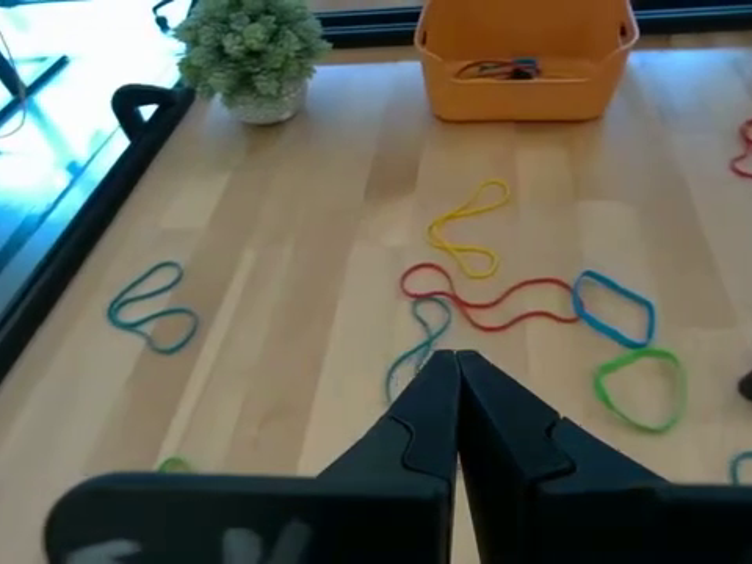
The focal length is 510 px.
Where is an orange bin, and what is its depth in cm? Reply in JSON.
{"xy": [574, 33], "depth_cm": 55.3}
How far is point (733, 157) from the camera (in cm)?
45.0
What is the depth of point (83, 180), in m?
2.053
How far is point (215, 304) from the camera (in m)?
0.400
